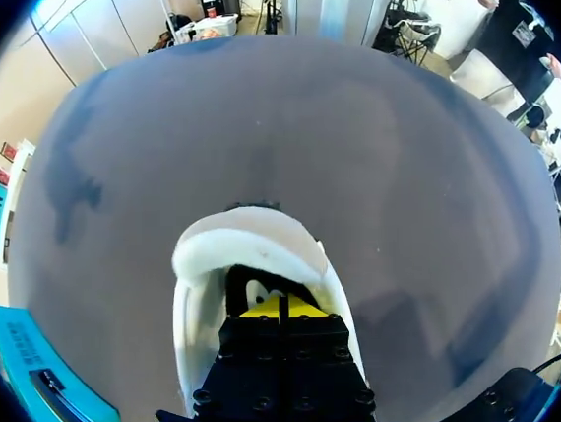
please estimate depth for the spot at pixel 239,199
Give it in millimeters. 187 mm
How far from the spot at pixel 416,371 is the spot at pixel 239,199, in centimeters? 25.0 cm
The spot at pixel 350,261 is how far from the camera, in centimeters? 16.7 cm
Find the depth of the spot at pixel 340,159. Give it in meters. 0.197 m
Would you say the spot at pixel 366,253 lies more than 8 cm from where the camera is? yep
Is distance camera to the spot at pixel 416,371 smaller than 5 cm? nope
